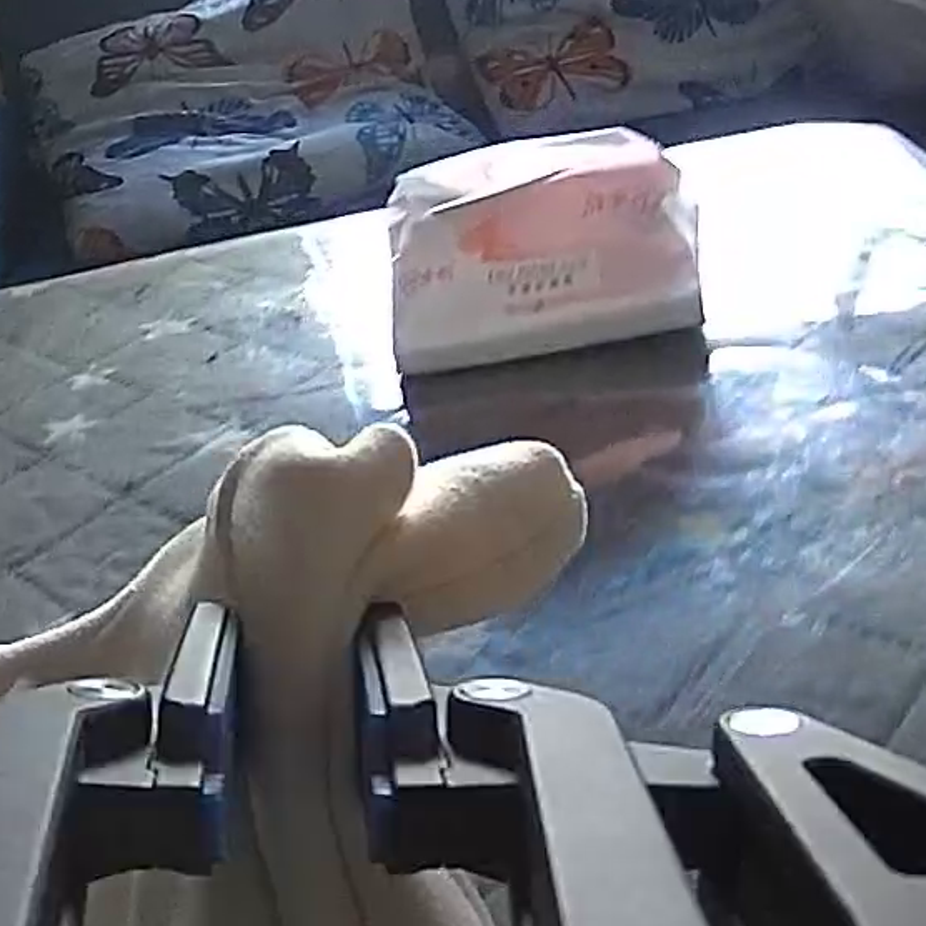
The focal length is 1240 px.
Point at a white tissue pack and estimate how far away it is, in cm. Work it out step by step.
Location: (537, 245)
Edges: (394, 271), (692, 218)
Size in pixels = sqrt((692 - 394)**2 + (271 - 218)**2) = 303 px
Actual size ~ 11.1 cm
Depth = focal length * actual size / size in pixels = 1240 * 11.1 / 303 = 45.4 cm
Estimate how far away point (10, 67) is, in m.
1.935
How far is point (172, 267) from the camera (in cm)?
63.4
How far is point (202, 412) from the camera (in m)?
0.476
